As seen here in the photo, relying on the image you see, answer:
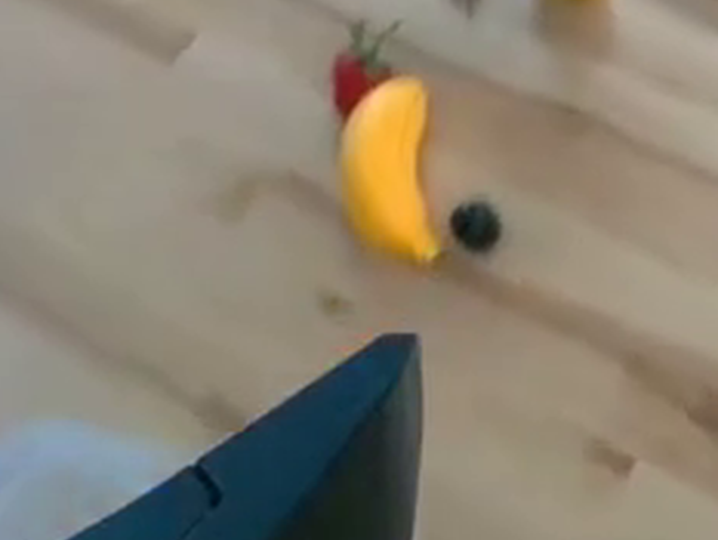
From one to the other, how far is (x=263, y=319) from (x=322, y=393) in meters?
0.384

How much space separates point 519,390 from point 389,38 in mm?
216

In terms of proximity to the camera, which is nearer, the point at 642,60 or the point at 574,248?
the point at 574,248

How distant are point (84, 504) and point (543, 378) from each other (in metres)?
0.185

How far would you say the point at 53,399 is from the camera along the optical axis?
476 millimetres

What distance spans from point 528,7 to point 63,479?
1.061ft

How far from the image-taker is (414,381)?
0.324 ft

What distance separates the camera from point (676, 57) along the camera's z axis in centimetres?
50.0

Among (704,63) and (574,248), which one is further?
(704,63)

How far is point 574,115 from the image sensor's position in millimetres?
495

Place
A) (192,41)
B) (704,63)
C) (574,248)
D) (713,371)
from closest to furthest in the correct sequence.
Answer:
(713,371), (574,248), (704,63), (192,41)

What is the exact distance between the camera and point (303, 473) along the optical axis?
76 millimetres

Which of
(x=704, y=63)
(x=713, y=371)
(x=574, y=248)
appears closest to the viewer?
(x=713, y=371)

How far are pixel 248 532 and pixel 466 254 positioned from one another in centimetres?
40.5

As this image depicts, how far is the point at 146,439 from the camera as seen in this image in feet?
1.498

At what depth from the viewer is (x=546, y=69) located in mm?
512

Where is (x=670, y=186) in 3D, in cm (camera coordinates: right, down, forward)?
(14.9, -4.0, 46.3)

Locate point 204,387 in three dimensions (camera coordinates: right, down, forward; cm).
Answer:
(-6.4, 5.0, 46.3)

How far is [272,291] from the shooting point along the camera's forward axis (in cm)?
48.1

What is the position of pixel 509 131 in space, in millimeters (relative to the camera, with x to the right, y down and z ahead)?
(76, -69, 497)

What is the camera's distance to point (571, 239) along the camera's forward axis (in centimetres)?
46.0

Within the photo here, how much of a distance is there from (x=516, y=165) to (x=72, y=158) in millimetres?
225

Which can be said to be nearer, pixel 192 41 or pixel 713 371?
pixel 713 371
